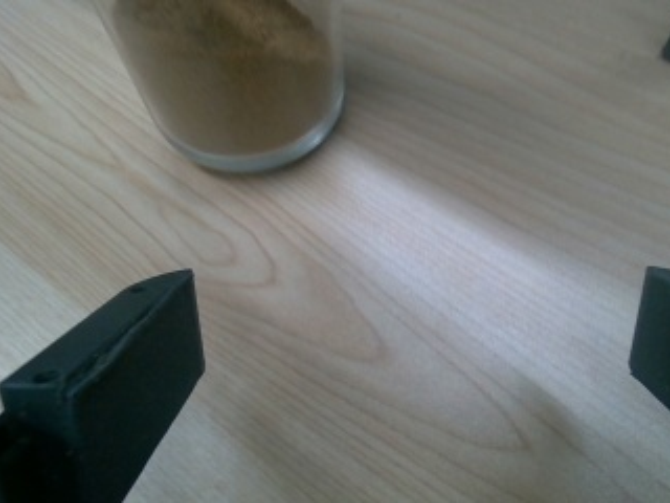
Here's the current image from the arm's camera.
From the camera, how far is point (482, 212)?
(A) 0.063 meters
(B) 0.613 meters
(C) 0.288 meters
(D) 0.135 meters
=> (D)
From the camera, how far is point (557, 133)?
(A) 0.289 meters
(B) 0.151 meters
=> (B)
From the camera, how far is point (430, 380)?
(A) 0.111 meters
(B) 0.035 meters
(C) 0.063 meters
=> (A)
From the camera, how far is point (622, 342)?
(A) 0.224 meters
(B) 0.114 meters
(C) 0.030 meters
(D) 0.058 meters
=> (B)
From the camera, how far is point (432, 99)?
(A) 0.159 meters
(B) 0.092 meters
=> (A)
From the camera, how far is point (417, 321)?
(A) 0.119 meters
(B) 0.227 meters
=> (A)
